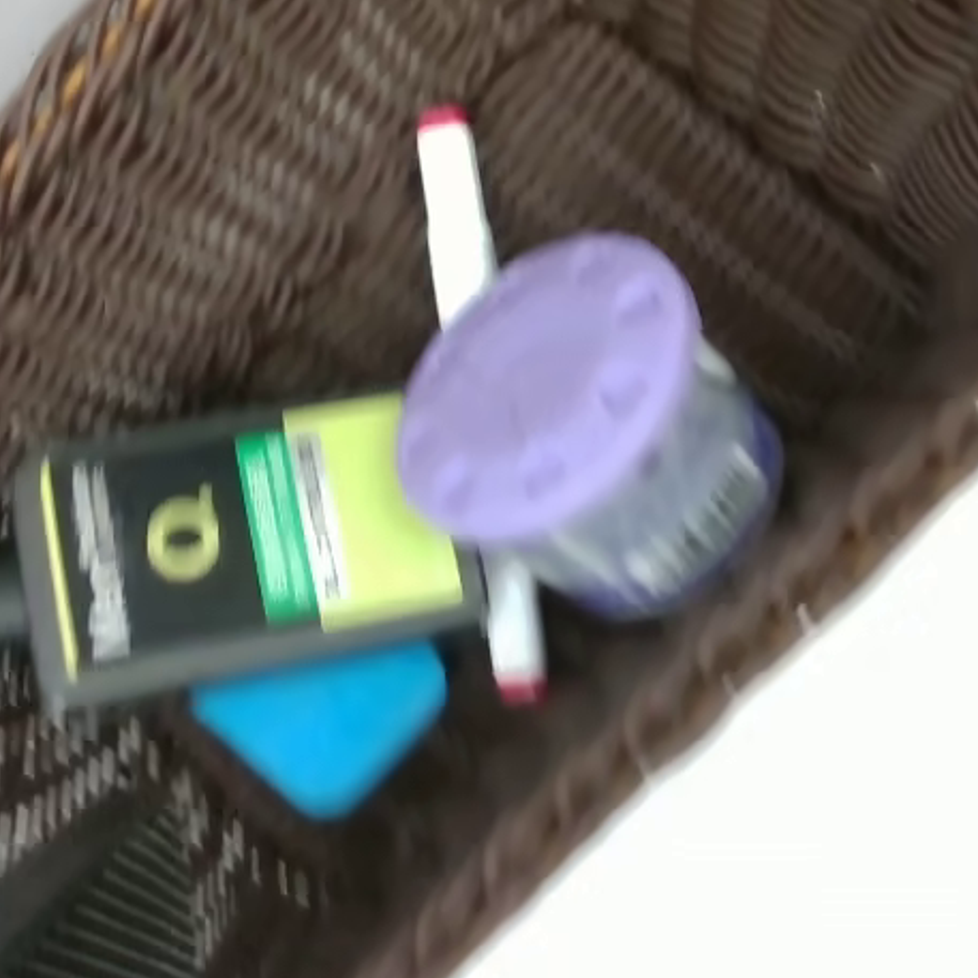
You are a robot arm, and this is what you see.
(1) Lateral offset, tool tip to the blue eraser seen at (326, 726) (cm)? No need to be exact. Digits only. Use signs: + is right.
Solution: -6
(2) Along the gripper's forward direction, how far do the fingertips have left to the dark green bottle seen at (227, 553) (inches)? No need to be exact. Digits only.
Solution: 6
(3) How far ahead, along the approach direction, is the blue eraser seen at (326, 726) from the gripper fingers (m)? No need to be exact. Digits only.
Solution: 0.16
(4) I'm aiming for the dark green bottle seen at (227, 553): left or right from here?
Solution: left
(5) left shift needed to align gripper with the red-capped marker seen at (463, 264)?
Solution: yes
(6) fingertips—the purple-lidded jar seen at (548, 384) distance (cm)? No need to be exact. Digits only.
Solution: 14
